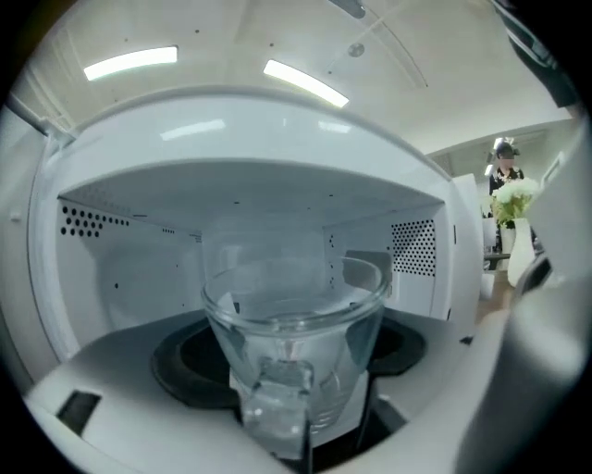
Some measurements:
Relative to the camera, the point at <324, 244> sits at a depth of 36 cm.
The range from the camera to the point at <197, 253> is 24 cm.
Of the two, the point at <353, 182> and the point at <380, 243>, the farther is the point at <380, 243>.
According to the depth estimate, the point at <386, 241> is 18 cm from the camera.
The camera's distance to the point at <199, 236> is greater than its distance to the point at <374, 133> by 18 cm.
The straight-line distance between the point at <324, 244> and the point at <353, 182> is 29 cm.
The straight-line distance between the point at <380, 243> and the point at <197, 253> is 32 cm.
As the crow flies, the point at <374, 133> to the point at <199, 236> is 30 cm.
